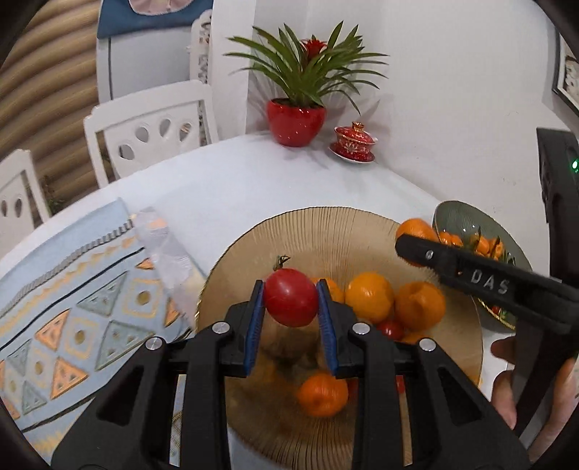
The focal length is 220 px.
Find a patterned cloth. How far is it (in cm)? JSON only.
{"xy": [111, 307], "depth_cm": 17.6}
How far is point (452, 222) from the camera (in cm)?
31.8
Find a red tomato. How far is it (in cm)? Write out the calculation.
Pixel: (290, 296)
Edge pixels: (290, 268), (290, 327)
Size in pixels = 327 - 268 = 59 px
Real size ≈ 3.0 cm
Depth = focal length × real size / size in pixels = 220 × 3.0 / 59 = 11.2 cm
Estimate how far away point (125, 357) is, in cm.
14.6
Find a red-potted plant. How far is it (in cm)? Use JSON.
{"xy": [310, 69], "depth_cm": 38.9}
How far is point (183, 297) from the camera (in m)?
0.207
